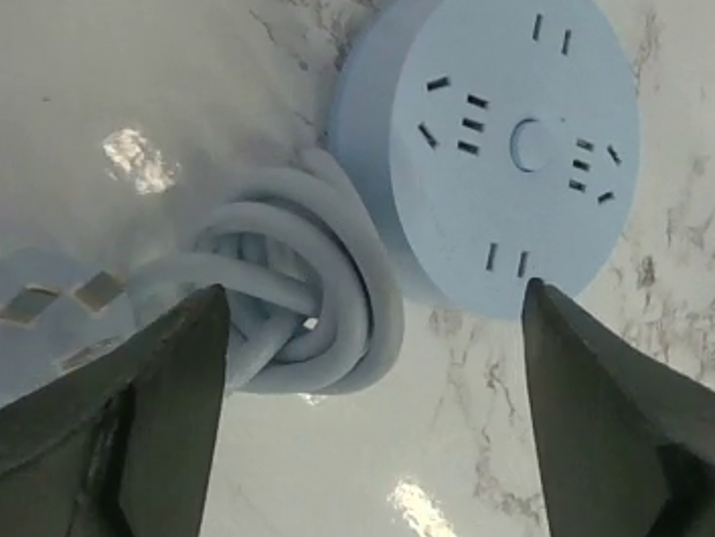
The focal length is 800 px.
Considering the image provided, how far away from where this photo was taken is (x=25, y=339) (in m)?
0.189

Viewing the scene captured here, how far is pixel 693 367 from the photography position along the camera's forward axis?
1.082 ft

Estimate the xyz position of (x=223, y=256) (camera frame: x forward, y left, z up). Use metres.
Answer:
(0.185, 0.031, 0.003)

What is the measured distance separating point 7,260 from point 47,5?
0.059 metres

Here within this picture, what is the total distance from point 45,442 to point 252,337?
111 millimetres

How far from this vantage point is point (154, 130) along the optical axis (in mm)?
196

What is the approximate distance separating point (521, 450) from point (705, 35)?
0.176 m

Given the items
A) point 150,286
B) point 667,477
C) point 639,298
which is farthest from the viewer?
point 639,298

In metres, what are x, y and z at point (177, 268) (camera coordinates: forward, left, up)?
(0.182, 0.041, 0.000)

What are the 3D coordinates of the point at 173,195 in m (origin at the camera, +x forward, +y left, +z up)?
(0.202, 0.047, 0.019)

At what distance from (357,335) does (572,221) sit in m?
0.088

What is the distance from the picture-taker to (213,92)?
202 mm

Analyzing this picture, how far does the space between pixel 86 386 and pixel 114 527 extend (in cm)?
1.8

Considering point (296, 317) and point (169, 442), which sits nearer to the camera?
point (169, 442)

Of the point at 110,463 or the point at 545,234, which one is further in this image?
the point at 545,234

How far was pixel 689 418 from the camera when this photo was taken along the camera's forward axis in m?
0.085

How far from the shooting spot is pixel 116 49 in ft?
0.616

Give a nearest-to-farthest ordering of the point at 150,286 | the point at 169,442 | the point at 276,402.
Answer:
the point at 169,442 → the point at 150,286 → the point at 276,402

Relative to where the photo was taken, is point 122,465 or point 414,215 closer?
point 122,465

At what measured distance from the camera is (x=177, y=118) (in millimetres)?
198

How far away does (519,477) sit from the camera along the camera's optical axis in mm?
284

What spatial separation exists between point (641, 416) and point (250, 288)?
11.2 centimetres

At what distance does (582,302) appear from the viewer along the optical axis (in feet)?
0.942
